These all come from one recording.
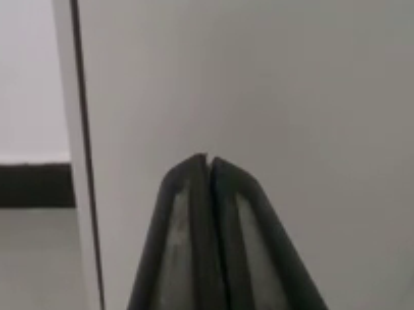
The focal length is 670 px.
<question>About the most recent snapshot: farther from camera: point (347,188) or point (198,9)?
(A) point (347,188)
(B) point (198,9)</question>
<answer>(A)</answer>
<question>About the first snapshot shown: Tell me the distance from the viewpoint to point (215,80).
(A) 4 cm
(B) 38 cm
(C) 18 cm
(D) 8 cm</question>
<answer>(B)</answer>
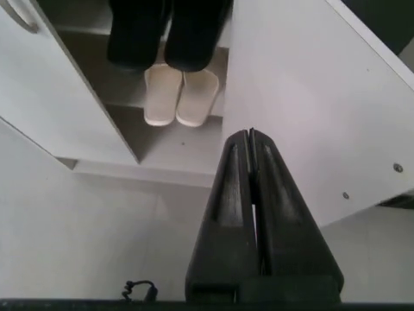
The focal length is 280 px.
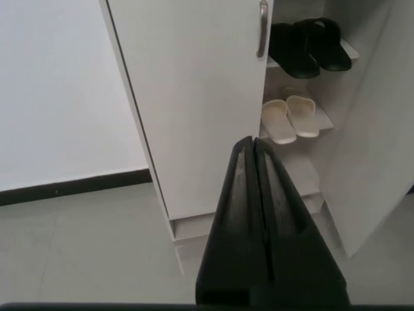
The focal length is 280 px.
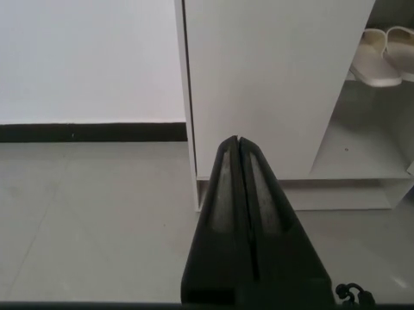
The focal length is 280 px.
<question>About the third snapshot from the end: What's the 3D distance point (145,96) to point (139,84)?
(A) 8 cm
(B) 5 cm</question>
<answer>(B)</answer>
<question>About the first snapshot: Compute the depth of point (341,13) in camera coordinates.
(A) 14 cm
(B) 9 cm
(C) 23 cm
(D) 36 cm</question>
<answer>(D)</answer>
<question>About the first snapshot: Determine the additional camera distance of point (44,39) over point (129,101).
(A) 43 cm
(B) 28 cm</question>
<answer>(B)</answer>
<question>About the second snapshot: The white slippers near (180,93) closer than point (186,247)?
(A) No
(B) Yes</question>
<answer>(B)</answer>
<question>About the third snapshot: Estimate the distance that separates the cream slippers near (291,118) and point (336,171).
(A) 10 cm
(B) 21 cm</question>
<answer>(B)</answer>
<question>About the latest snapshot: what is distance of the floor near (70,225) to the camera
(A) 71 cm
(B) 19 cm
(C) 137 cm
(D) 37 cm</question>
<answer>(A)</answer>
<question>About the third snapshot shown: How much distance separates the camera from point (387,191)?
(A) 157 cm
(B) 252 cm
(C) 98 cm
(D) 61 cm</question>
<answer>(D)</answer>
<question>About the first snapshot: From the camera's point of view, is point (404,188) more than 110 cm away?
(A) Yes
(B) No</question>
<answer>(B)</answer>
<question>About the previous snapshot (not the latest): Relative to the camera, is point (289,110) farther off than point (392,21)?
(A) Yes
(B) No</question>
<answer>(A)</answer>
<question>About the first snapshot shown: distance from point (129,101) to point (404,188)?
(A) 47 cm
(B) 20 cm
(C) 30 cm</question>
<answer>(B)</answer>
